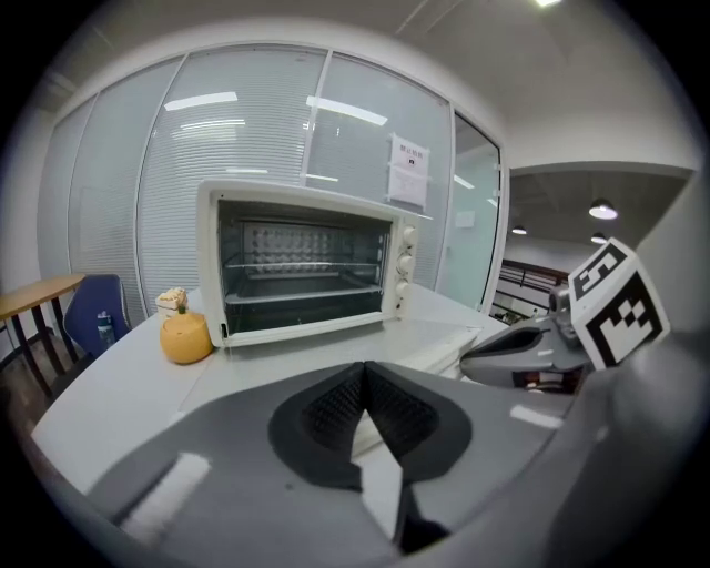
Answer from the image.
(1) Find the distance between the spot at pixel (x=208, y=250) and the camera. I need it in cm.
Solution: 18.2 cm
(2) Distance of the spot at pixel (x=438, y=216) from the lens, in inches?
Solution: 45.2 in
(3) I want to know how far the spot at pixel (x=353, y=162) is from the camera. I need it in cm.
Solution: 86.5 cm
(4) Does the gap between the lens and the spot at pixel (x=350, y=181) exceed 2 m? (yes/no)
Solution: no
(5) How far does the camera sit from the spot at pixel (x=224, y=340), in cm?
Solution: 21.8 cm
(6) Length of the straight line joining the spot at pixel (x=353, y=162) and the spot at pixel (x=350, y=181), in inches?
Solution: 4.8 in
